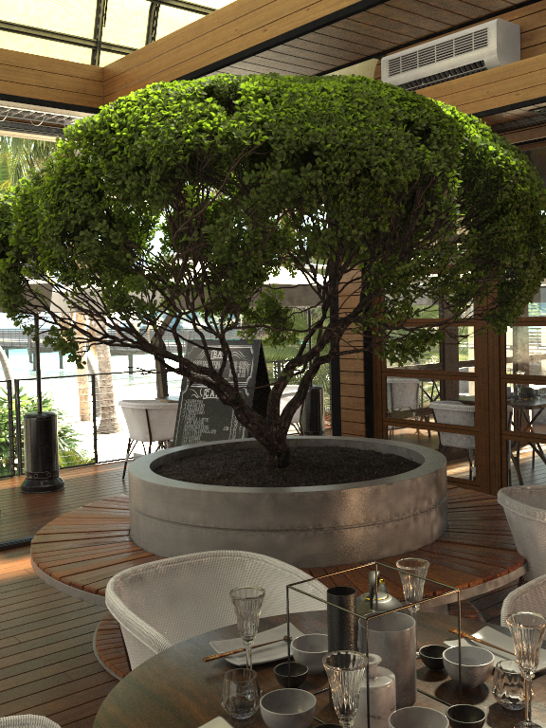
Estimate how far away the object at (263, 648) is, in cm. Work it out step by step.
Edge pixels: (204, 659), (303, 635)
Real size ≈ 25.5 cm
Size in pixels = √((303 − 204)² + (659 − 635)²) = 102 px
Focal length ≈ 840 px
Distance from the camera = focal length × real size ÷ size in pixels = 840 × 25.5 ÷ 102 = 210.0 cm
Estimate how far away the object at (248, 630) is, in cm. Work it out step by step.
Edge pixels: (249, 586), (249, 669)
Real size ≈ 18.8 cm
Size in pixels = 669 − 586 = 83 px
Distance from the camera = focal length × real size ÷ size in pixels = 840 × 18.8 ÷ 83 = 190.3 cm
